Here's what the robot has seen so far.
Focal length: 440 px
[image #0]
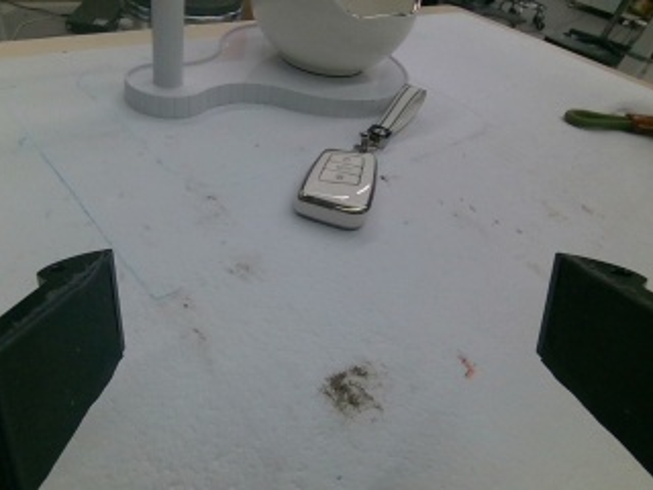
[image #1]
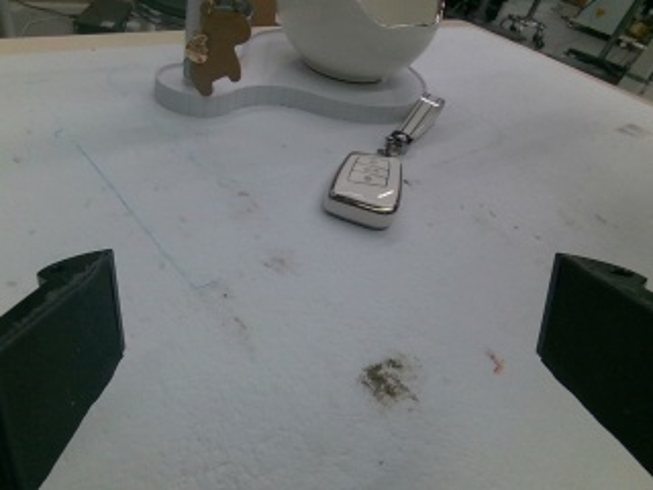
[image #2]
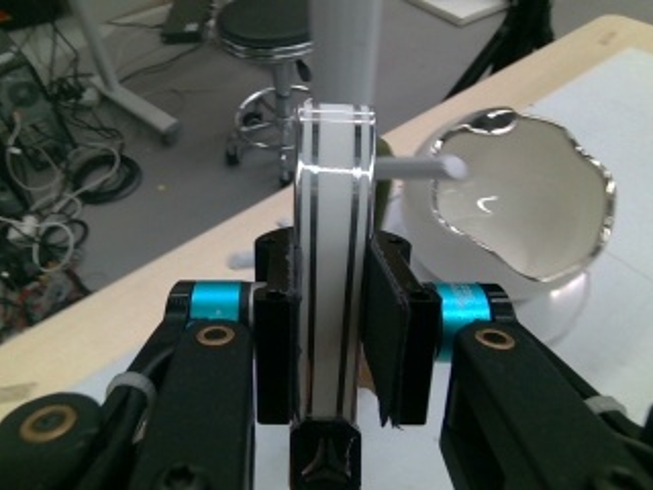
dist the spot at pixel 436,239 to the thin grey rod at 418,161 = 16.0 cm
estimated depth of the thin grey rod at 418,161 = 13.2 cm
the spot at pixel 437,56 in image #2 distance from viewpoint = 176.9 cm
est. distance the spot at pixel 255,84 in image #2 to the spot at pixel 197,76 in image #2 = 26.2 cm
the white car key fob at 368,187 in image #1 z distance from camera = 25.2 cm
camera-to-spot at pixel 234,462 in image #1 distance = 13.7 cm
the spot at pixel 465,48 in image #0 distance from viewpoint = 57.2 cm
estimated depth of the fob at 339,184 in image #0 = 24.4 cm
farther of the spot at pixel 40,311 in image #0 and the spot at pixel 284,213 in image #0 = the spot at pixel 284,213 in image #0
